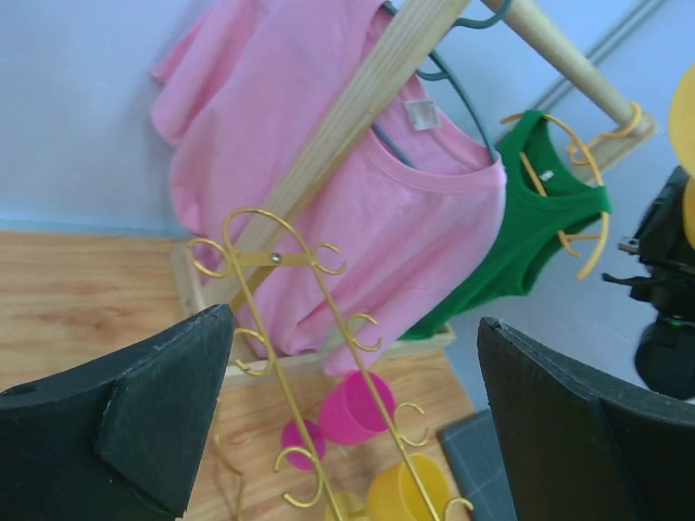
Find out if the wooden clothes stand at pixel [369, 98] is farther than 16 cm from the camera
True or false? true
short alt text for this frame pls Clothes rack and gold hook stand
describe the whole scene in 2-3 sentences Pink and green tops hang from a wooden clothes rack against a pale wall. In front of it is a gold metal stand with curled hooks, with pink and yellow cups near its lower part on a wood-look surface. Two dark gripper fingers come in from the bottom left and right.
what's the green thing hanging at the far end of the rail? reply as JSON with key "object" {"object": "green sleeveless top"}
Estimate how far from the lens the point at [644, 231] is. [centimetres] Estimated at 33.6 cm.
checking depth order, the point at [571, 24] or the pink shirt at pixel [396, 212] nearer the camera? The pink shirt at pixel [396, 212] is in front.
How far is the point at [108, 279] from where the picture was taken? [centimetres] I'd say 59.8 cm.
